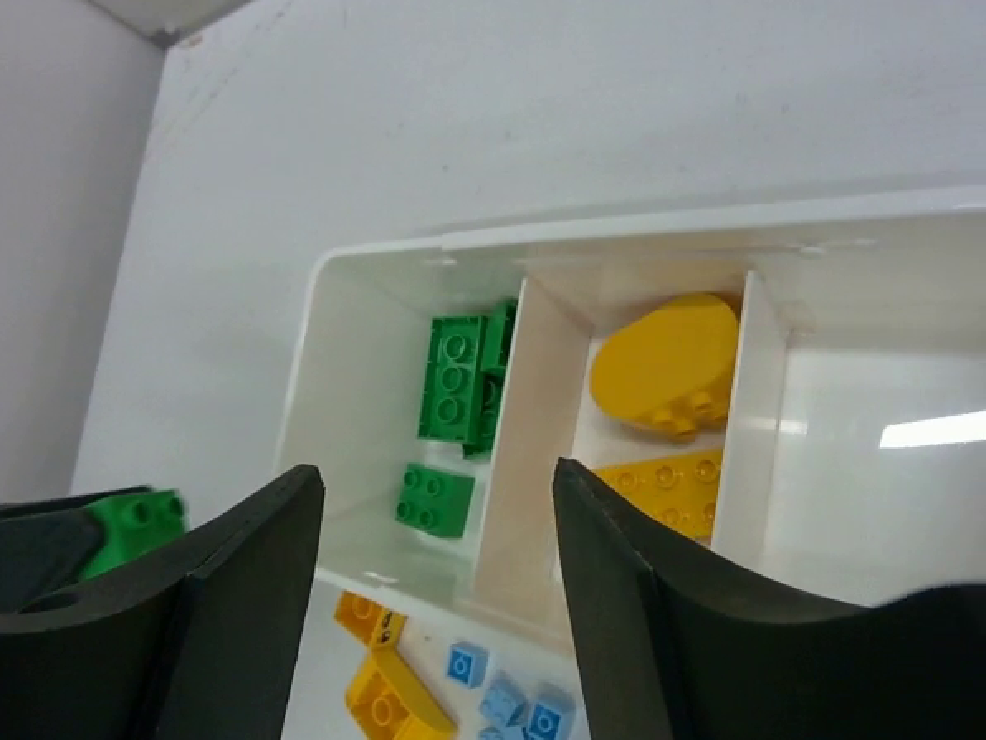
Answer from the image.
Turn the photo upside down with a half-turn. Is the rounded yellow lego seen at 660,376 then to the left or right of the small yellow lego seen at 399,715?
left

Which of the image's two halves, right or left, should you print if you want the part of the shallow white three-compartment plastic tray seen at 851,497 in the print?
right

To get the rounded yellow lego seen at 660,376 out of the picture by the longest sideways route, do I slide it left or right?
left

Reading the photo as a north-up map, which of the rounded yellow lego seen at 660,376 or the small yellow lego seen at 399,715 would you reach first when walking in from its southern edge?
the small yellow lego

